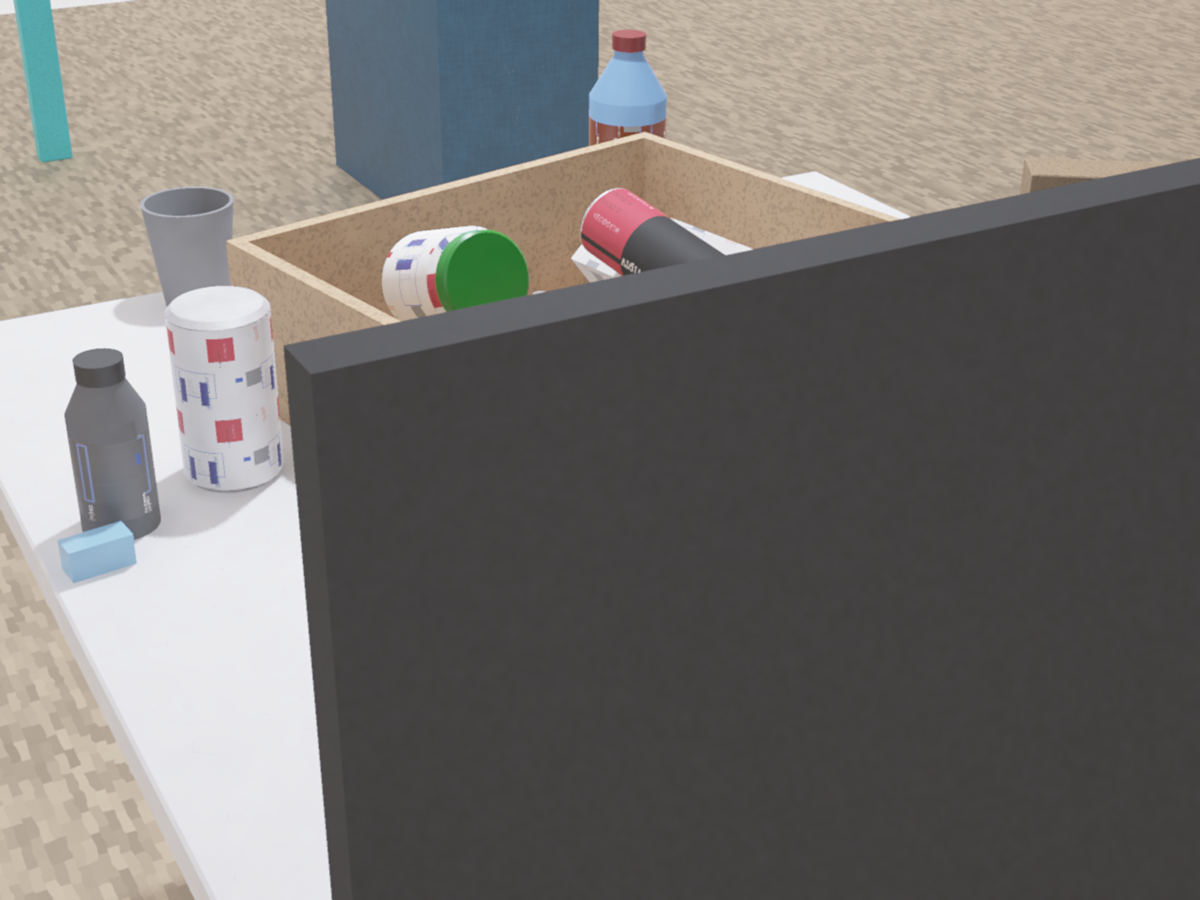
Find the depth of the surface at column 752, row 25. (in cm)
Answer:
509
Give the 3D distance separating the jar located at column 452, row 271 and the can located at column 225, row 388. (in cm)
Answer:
17
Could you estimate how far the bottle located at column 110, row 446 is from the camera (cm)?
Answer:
101
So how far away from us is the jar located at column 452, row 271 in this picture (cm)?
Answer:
112
